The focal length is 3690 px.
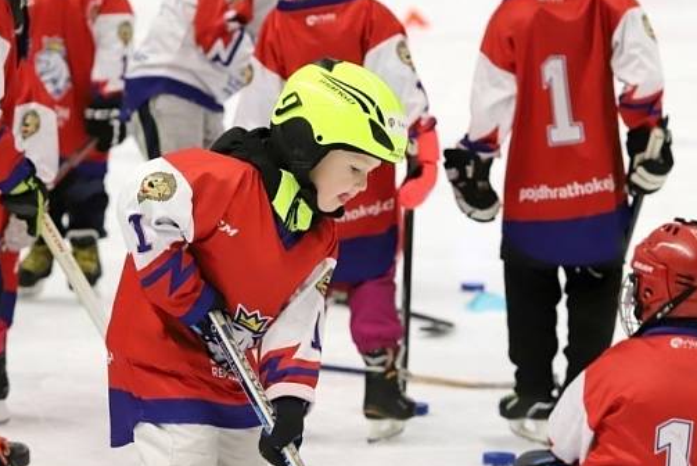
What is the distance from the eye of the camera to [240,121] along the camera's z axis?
897cm

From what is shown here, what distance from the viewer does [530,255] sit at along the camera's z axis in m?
8.72

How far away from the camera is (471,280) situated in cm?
1190

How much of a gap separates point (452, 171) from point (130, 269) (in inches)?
112

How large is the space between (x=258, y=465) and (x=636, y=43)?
2525 millimetres

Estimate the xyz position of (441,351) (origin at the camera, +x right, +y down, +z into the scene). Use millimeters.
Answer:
(263, 336, 10461)

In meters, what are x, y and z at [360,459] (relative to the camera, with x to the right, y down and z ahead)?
(0.03, 0.53, 8.57)

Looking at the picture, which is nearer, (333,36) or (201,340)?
(201,340)

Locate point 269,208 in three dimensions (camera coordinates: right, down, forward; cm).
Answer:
(-12, -4, 578)

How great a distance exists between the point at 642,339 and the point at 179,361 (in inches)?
46.2

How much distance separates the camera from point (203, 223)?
225 inches

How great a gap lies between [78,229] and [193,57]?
112 cm

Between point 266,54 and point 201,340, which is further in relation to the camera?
point 266,54

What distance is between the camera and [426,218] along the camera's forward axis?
13.6 m

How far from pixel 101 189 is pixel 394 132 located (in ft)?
19.4

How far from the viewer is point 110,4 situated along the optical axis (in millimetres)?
11056

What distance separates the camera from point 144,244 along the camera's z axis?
5.68 metres

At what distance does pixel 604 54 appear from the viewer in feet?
28.0

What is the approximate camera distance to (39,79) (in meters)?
11.1

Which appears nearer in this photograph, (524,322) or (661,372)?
(661,372)

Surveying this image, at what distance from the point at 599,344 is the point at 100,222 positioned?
10.0ft
